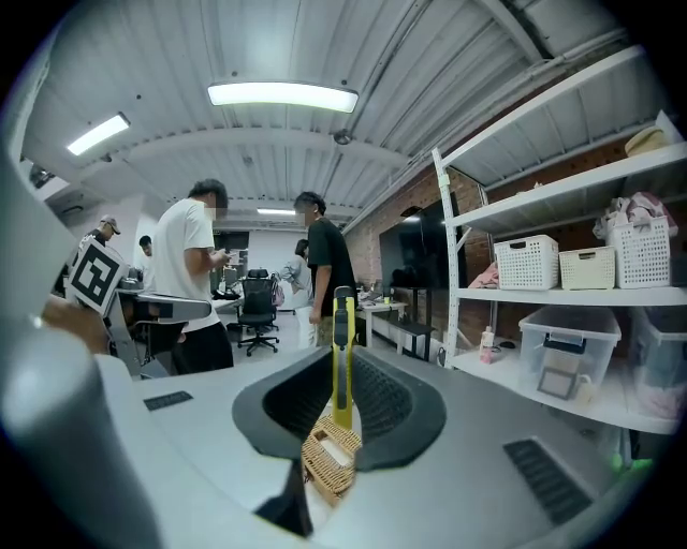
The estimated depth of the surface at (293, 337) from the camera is 2.89 m.
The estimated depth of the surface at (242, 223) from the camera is 4.44 m.
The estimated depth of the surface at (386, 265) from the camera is 1.99 m.
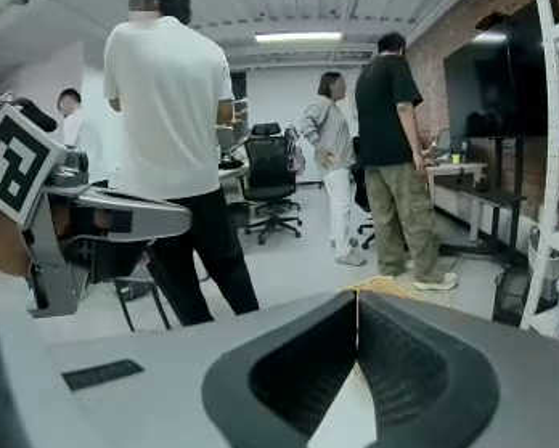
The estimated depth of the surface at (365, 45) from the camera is 3.47 m.
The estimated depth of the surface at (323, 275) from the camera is 1.93 m.
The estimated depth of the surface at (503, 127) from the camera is 0.91 m.
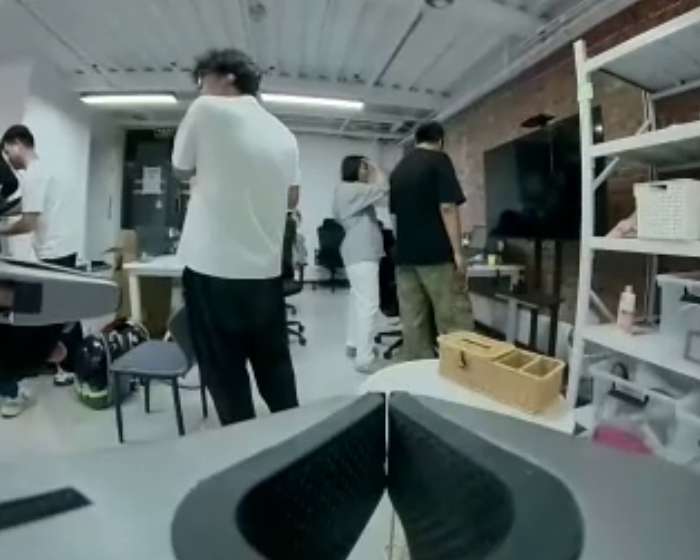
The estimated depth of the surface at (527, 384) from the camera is 0.66 m.
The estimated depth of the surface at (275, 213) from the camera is 1.28 m.
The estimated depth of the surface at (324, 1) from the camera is 2.27 m.
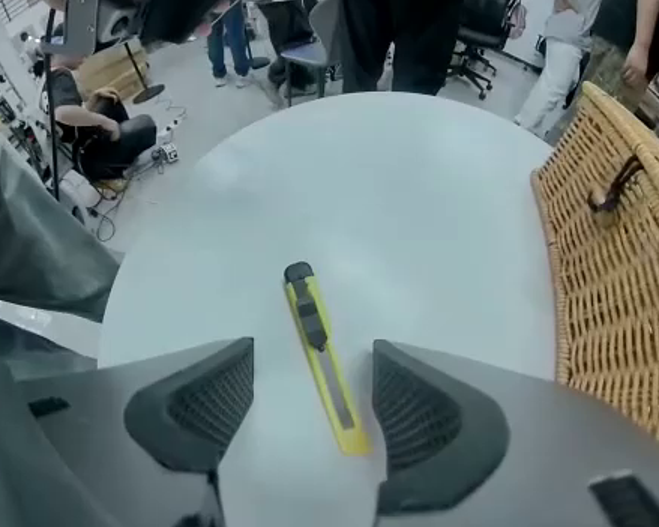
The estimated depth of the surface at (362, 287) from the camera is 0.14 m.
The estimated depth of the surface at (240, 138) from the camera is 0.20 m.
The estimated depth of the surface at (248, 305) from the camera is 0.13 m.
